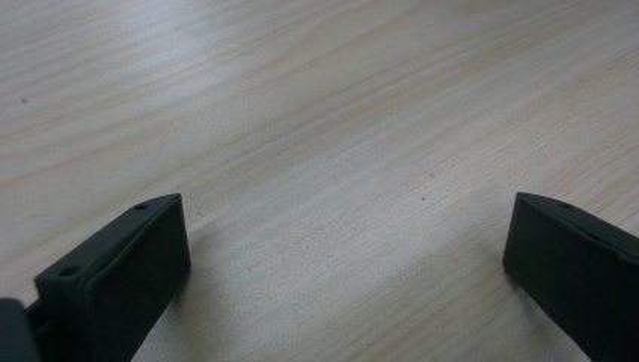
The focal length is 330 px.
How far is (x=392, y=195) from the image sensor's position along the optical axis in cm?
13.2

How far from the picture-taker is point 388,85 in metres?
0.160

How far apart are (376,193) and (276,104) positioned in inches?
2.47

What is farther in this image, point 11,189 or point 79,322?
point 11,189

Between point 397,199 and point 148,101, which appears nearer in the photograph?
point 397,199

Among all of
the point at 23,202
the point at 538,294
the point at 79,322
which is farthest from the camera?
the point at 23,202

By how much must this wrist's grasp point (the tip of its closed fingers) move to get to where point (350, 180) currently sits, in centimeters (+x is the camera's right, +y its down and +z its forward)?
(0.3, -0.8, 2.2)

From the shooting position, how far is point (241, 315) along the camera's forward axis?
4.37 inches

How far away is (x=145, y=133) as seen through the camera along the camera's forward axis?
145 millimetres

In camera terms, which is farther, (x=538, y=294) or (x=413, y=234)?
(x=413, y=234)

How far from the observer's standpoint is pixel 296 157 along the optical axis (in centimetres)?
14.0

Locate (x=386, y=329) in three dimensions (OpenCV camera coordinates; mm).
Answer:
(22, 50, 110)

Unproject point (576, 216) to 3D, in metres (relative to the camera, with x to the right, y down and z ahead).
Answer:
(0.060, 0.008, 0.076)

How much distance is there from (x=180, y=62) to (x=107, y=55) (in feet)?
0.129

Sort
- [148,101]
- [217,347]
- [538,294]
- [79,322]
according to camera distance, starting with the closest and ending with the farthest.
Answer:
[79,322], [538,294], [217,347], [148,101]

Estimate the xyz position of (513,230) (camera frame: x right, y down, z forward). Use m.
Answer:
(0.054, 0.014, 0.091)

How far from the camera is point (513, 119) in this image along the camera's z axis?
0.150 m

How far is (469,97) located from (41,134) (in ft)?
0.648

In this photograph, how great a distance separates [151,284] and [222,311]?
4.3 centimetres

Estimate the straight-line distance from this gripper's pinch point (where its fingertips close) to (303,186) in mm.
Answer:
26

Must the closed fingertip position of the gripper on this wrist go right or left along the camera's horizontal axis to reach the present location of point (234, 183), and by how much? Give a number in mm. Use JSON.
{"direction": "left", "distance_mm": 45}

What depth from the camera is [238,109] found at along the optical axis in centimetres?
15.2

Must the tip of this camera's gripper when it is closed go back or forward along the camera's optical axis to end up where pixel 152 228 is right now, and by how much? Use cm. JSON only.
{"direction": "back", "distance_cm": 3.9}

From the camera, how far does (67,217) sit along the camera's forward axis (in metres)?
0.127

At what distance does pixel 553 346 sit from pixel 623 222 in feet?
0.198

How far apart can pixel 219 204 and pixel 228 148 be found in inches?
1.04

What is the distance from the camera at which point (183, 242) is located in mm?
89
